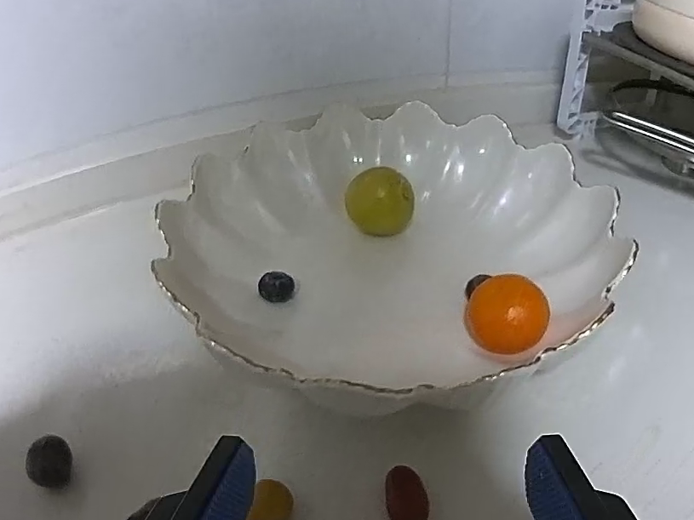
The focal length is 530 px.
In a mirrored copy of this image, which would be further right, the orange at <507, 310> or the green round fruit at <380, 198>?
Answer:
The green round fruit
If the robot pushed the orange at <507, 310> sideways toward the green round fruit at <380, 198>, would it push to the right or left, as seen by the camera?
Answer:
Left
